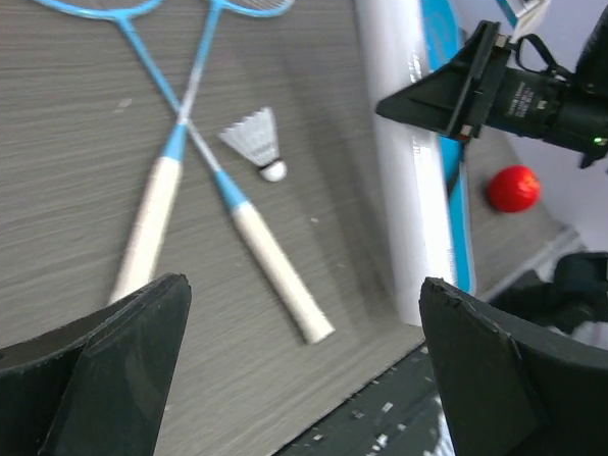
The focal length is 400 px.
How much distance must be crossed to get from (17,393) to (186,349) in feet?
1.03

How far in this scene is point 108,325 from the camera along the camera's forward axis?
93 millimetres

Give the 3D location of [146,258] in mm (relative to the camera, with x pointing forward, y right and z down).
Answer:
(347, -136, 26)

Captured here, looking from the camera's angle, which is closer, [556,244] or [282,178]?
[282,178]

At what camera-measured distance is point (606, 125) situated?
0.33 metres

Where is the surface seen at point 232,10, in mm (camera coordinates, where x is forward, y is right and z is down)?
(529, -95, -287)

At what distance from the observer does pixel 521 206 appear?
2.081 ft

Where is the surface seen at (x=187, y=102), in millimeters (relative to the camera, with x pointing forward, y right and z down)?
(433, -125, -135)

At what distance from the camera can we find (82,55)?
0.41 m

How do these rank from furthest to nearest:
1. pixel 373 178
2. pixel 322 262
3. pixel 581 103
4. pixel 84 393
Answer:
pixel 373 178 > pixel 322 262 > pixel 581 103 > pixel 84 393

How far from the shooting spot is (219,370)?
36.7cm

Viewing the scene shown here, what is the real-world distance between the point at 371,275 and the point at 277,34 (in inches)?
14.08

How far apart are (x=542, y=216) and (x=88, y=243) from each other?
741mm

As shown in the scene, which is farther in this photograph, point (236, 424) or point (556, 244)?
point (556, 244)

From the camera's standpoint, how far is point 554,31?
27.45 inches

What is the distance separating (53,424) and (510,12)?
0.43 m

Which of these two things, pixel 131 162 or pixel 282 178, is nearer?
pixel 131 162

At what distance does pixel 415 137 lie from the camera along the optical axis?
1.287 ft

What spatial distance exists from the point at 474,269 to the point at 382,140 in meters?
0.30

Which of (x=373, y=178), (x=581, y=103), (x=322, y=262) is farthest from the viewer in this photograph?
(x=373, y=178)

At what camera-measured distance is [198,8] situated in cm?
50.5

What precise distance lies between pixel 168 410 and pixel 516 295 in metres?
0.49

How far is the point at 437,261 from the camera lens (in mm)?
402
